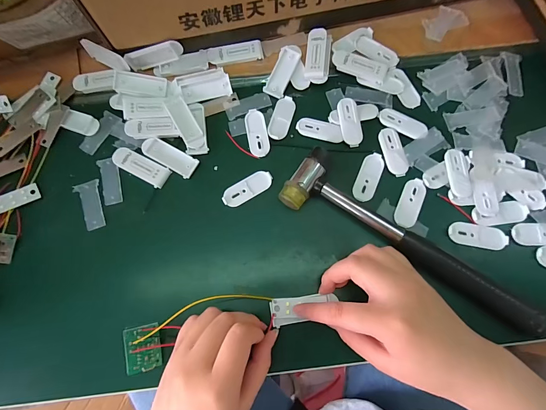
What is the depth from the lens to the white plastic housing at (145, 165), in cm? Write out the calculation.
Opposite edges: (114, 152), (166, 181)
Real span across the view ≈ 5.7 cm
Apparent span = √((166 - 114)² + (181 - 152)²) = 60 px
Focal length ≈ 300 px
Distance = focal length · real span / apparent span = 300 · 5.7 / 60 = 28.5 cm
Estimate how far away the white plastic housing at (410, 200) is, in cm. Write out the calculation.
Opposite edges: (419, 178), (401, 227)
Real span across the view ≈ 4.7 cm
Apparent span = √((419 - 401)² + (227 - 178)²) = 52 px
Distance = focal length · real span / apparent span = 300 · 4.7 / 52 = 27.1 cm
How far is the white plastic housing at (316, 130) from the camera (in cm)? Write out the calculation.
Opposite edges: (295, 125), (342, 136)
Real span across the view ≈ 4.8 cm
Apparent span = √((342 - 295)² + (136 - 125)²) = 48 px
Distance = focal length · real span / apparent span = 300 · 4.8 / 48 = 30.0 cm
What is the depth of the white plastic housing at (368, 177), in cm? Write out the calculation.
Opposite edges: (378, 153), (359, 201)
Real span across the view ≈ 4.9 cm
Apparent span = √((378 - 359)² + (201 - 153)²) = 52 px
Distance = focal length · real span / apparent span = 300 · 4.9 / 52 = 28.3 cm
